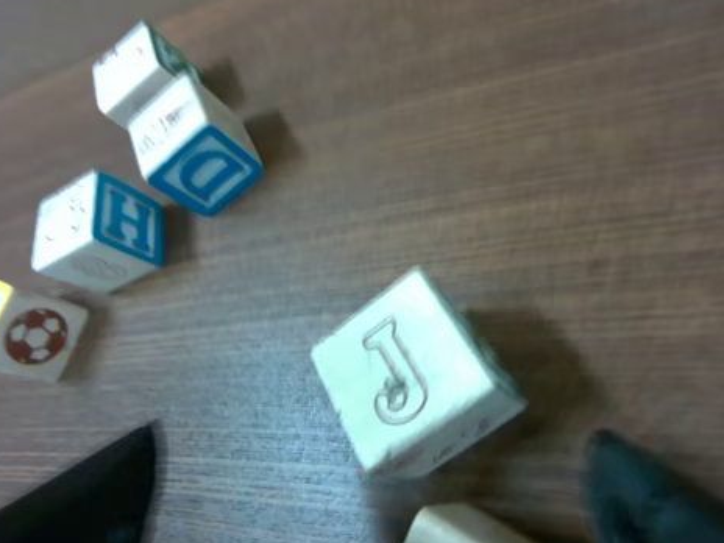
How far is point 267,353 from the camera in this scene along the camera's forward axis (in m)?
0.15

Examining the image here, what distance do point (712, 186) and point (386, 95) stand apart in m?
0.10

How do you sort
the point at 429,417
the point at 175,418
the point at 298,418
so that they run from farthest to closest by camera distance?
the point at 175,418 > the point at 298,418 > the point at 429,417

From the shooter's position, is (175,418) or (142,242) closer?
(175,418)

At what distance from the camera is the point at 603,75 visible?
134 mm

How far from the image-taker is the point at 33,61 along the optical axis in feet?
1.07

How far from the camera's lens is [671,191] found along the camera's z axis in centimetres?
11.6

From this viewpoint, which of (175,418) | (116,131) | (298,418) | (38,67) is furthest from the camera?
(38,67)

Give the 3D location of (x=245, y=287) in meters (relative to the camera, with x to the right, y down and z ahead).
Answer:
(-0.038, 0.005, 0.168)

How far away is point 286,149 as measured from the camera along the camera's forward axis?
0.602ft

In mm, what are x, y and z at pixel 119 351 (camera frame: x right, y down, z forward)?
(-89, 29, 187)

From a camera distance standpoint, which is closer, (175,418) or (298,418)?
(298,418)

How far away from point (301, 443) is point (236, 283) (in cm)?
6.0

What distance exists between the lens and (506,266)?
0.13 m

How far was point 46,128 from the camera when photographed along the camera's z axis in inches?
11.16

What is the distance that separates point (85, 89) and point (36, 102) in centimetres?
4.8

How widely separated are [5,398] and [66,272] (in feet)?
0.23

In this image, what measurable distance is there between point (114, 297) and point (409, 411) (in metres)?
0.15

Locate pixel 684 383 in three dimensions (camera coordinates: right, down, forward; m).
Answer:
(0.066, 0.023, 0.102)

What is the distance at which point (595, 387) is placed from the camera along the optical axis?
0.358 ft

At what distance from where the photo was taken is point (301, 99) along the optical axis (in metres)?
0.19

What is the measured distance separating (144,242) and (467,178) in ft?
0.39
